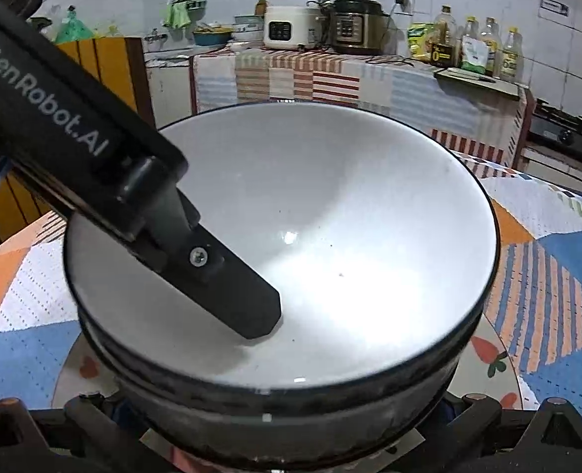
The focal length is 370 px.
Report the depth value at the surface at (x=199, y=286). I need it in cm. Digits only. -> 10.4
Give me the depth of the surface at (x=561, y=306). I need it in cm. Digits only. -> 22.8
Find the difference in distance from the camera, the surface at (x=345, y=51) versus the surface at (x=403, y=165). I need it in cm. Digits only. -> 124.8
Length of the straight line joining the surface at (x=403, y=165) and the surface at (x=345, y=51)? I need it in cm. Digits only. -> 146.2
please estimate depth for the surface at (x=201, y=16)
I need it in cm. Digits only. -> 184.6
